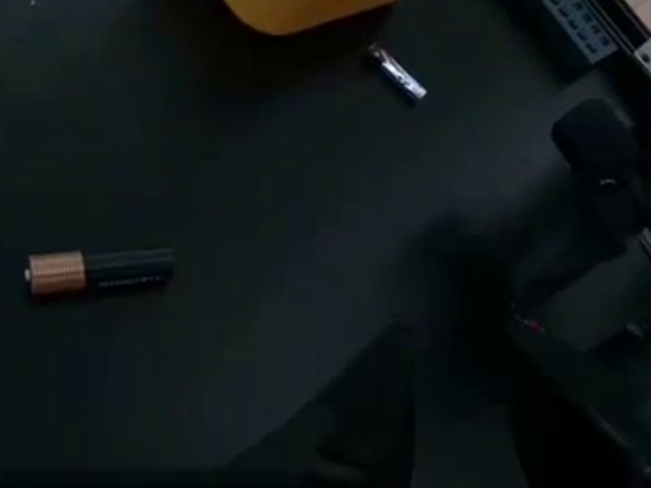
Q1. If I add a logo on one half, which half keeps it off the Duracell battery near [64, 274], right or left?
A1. Right

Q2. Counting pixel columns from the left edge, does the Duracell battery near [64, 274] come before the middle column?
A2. Yes

